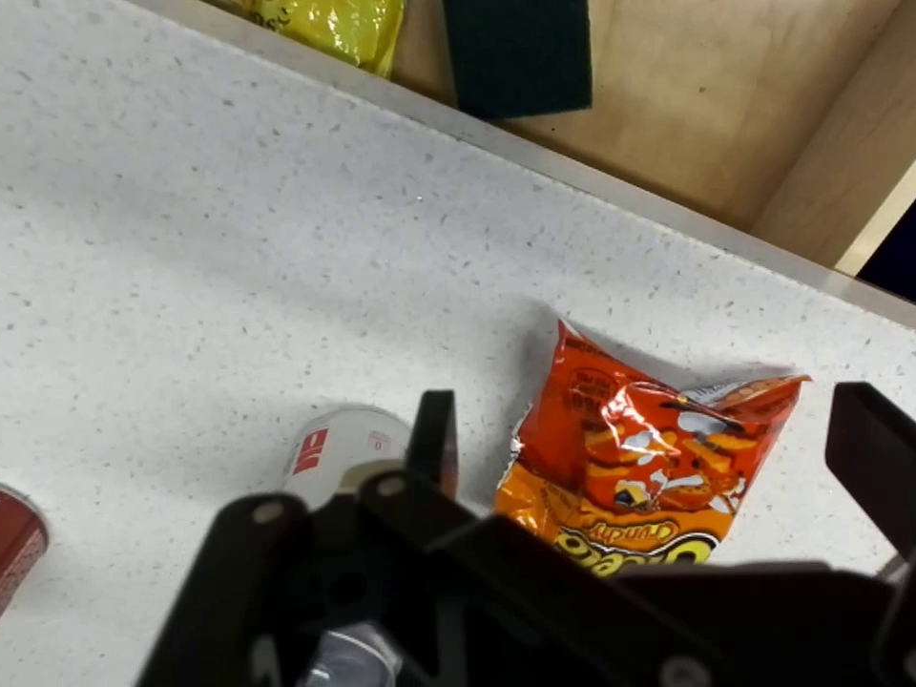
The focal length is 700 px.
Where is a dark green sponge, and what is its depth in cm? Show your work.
Location: (520, 39)
Edge pixels: (450, 59), (590, 59)
Span in pixels = 590 - 450 = 140 px
Real span ≈ 6.9 cm
Distance = focal length * real span / span in pixels = 700 * 6.9 / 140 = 34.5 cm
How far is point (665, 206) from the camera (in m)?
0.271
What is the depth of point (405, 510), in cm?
10.4
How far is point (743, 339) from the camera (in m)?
0.274
